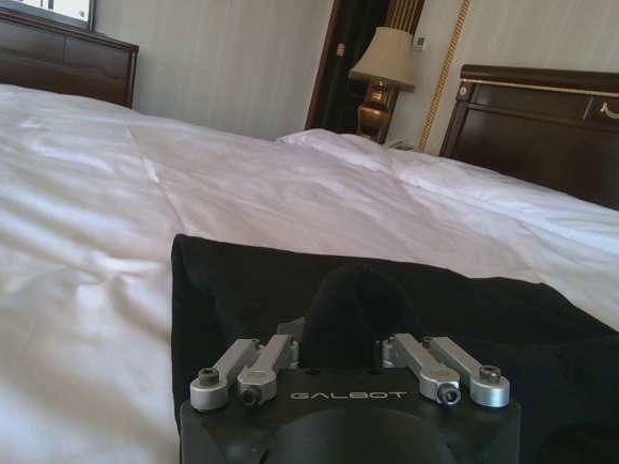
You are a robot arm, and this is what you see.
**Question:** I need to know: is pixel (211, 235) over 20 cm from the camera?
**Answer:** Yes.

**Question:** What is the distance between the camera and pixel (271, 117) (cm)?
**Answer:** 377 cm.

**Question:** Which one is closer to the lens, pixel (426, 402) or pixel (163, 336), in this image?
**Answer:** Pixel (426, 402).

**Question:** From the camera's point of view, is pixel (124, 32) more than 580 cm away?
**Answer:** No.

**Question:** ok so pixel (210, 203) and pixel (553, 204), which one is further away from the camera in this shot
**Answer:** Pixel (553, 204).

